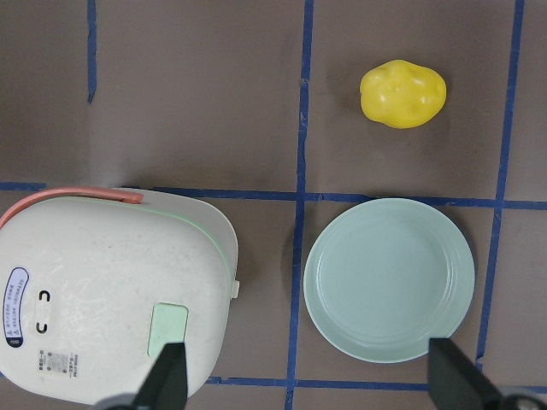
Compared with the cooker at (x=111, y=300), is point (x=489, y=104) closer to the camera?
no
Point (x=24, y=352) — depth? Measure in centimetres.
about 29.8 centimetres
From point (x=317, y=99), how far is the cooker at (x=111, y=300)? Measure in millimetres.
about 303 millimetres
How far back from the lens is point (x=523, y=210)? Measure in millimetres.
about 475 millimetres
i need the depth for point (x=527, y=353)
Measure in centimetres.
about 49.9 centimetres
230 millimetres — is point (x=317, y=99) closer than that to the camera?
no
